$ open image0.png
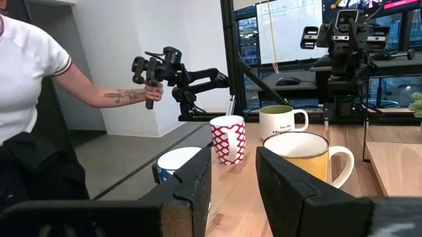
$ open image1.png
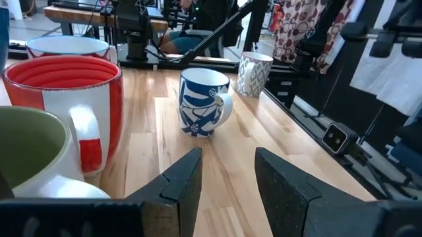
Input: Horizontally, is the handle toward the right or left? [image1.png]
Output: left
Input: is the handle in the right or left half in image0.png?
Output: right
